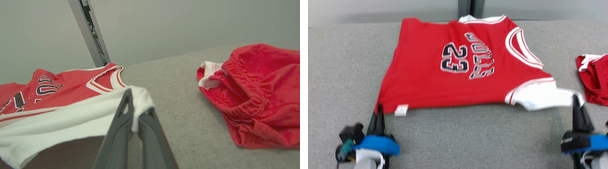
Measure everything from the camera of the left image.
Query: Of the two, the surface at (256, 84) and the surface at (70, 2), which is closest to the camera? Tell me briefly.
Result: the surface at (256, 84)
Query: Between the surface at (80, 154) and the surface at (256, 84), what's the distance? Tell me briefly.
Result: Somewhere around 8.3 inches.
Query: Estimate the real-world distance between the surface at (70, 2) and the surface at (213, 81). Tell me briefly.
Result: My estimate is 22.4 inches.
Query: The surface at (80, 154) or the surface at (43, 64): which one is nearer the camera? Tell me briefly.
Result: The surface at (80, 154) is in front.
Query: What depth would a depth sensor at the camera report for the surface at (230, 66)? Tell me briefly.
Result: I'd estimate 8.1 inches.
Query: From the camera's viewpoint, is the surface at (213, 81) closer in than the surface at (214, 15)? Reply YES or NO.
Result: YES
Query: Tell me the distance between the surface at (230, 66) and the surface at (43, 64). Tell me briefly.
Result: Somewhere around 28.5 inches.
